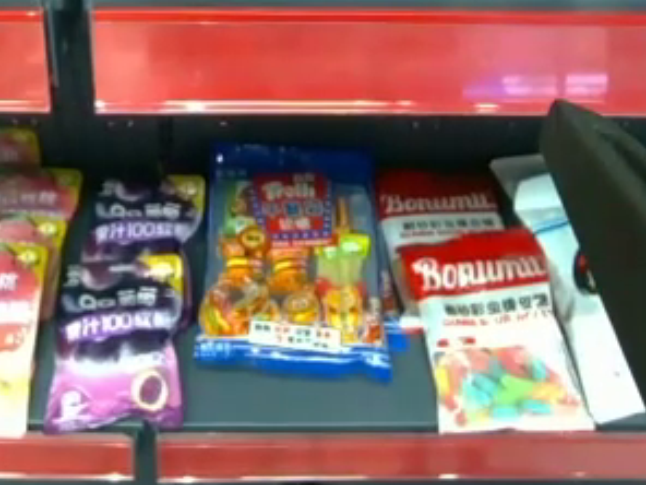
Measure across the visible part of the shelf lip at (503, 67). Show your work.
True size ≈ 3.9 cm
Edge pixels: (503, 114), (504, 12)
Apparent size = √((504 − 503)² + (114 − 12)²) = 102 px
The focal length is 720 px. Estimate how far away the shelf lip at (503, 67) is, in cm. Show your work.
Depth = focal length × true size / apparent size = 720 × 3.9 / 102 = 27.5 cm
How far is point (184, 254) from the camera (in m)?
0.655
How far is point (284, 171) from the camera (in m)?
0.702
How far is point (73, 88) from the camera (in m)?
0.287
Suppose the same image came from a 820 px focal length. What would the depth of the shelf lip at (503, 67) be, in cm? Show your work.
Depth = focal length × true size / apparent size = 820 × 3.9 / 102 = 31.4 cm
